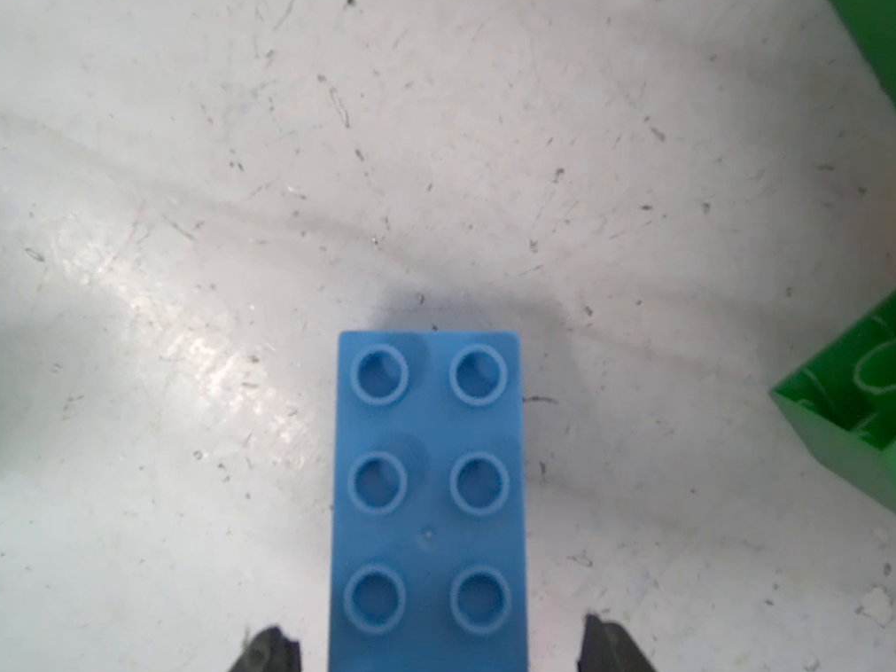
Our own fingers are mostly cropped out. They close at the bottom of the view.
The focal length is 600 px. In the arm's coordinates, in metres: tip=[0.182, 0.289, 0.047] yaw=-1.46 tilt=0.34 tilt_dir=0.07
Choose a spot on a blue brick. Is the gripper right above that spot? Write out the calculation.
Blue brick: pixel (427, 549)
Going straight down, the gripper lands at: (440, 662)
Offset right in the picture ≈ -0.003 m
Offset up in the picture ≈ 0.018 m
Picture right, in the arm's axes = (cos(yaw), sin(yaw)) = (cos(-1.46), sin(-1.46)) = (0.111, -0.994)
Picture up, in the arm's axes = (-sin(yaw), cos(yaw)) = (0.994, 0.111)
Move = offset right × picture right + offset up × picture up = -0.003 × (0.111, -0.994) + 0.018 × (0.994, 0.111) = (0.018, 0.005) m
Goal = tip + move = (0.182, 0.289) + (0.018, 0.005) = (0.200, 0.294) m
Distance to move = √(0.018² + 0.005²) = 0.019 m
Lined up (within 0.02 m)? 0.019 < 0.02, so yes
